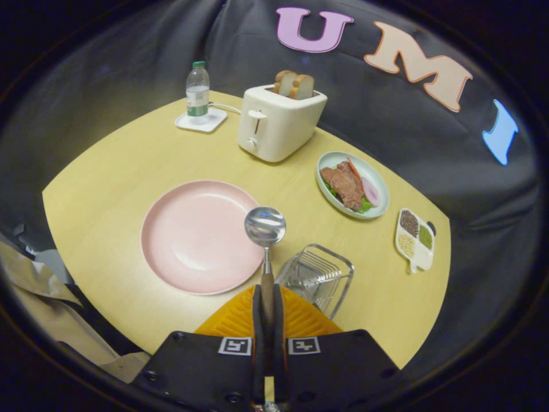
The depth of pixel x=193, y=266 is 260 mm.
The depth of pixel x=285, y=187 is 390 mm.
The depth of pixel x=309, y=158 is 460 mm.
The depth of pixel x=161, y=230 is 277 mm.
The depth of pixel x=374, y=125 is 502 mm.
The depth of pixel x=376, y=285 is 297 mm.
